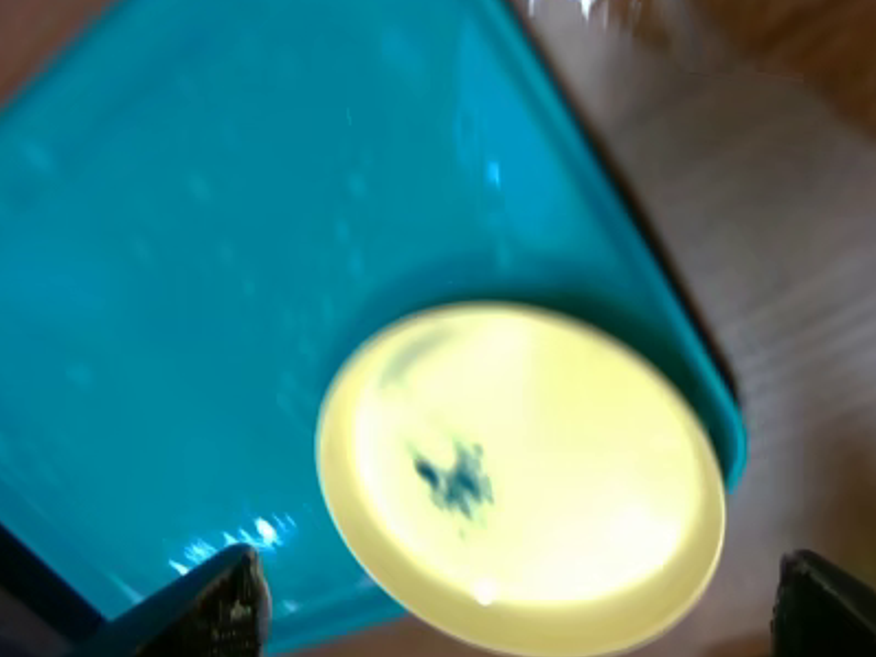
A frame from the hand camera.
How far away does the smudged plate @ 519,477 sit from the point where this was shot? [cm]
I'd estimate 33.6 cm.
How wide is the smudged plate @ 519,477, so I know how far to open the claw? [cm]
My estimate is 18.9 cm.
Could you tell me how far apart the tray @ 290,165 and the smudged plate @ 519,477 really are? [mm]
roughly 172 mm
